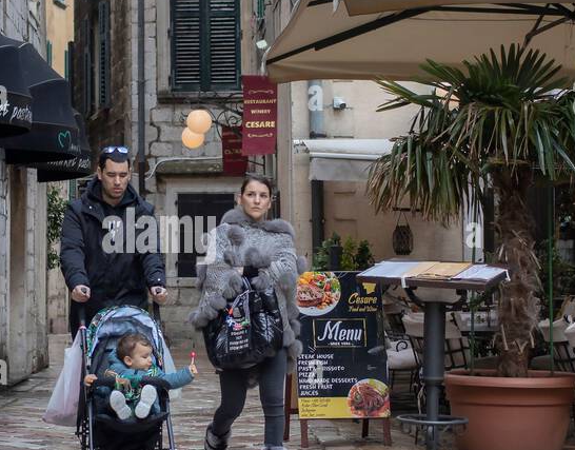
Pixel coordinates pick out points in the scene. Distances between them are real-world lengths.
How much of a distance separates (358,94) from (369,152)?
6.05ft

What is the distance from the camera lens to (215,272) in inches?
293

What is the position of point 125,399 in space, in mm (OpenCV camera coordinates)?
(-815, 884, 7029)

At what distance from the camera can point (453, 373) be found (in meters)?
7.63

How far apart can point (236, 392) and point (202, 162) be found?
17.7 meters

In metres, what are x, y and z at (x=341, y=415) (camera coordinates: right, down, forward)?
(0.36, 1.28, 9.44)

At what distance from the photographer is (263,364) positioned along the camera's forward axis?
748cm

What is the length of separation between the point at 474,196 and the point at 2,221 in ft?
29.7

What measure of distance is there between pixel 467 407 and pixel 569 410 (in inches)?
21.7

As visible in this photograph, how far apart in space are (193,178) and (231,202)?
2.81 ft

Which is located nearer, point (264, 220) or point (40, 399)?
point (264, 220)

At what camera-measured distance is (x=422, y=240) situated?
15043 millimetres

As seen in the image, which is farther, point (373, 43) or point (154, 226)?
point (373, 43)

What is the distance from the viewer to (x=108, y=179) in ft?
25.1

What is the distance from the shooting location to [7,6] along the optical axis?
1622cm

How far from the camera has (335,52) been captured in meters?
9.67

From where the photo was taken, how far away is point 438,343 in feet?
24.4

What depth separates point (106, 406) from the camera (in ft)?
23.2

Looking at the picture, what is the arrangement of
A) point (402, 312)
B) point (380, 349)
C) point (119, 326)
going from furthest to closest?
point (402, 312) > point (380, 349) > point (119, 326)

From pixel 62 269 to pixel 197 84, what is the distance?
1827 cm

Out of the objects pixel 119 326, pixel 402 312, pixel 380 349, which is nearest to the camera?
pixel 119 326

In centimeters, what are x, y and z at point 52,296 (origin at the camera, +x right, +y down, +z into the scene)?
(-560, 170, 3308)

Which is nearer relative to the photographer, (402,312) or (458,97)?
(458,97)
